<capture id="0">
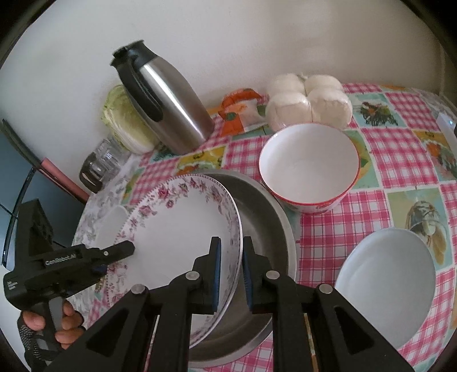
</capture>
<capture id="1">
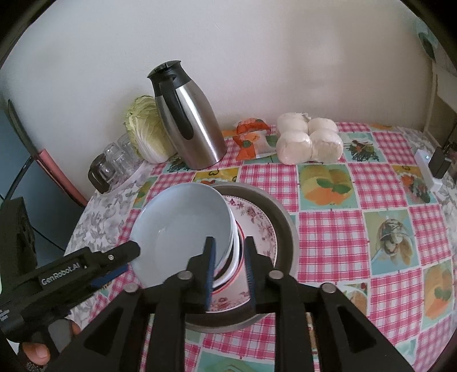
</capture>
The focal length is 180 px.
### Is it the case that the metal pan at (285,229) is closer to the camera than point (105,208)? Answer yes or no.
Yes

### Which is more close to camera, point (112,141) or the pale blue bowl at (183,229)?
The pale blue bowl at (183,229)

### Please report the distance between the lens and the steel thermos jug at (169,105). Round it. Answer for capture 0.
Around 0.29m

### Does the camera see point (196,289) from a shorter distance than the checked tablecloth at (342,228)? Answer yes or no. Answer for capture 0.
Yes

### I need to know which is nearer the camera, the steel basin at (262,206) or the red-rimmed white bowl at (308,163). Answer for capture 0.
The steel basin

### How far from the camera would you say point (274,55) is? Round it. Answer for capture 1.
Around 0.34m

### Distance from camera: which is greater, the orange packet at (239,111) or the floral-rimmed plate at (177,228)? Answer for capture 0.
The orange packet

